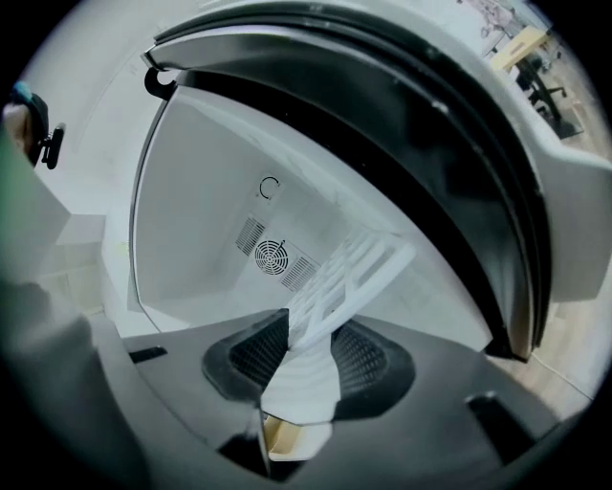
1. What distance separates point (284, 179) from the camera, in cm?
approximately 26.0 cm
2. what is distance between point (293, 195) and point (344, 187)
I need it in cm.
approximately 21.0 cm
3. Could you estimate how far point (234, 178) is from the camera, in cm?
approximately 22.6 cm
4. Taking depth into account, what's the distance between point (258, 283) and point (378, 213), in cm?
approximately 31.7 cm
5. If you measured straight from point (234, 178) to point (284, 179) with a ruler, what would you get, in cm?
approximately 9.1 cm
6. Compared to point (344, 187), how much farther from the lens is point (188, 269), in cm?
approximately 18.3 cm
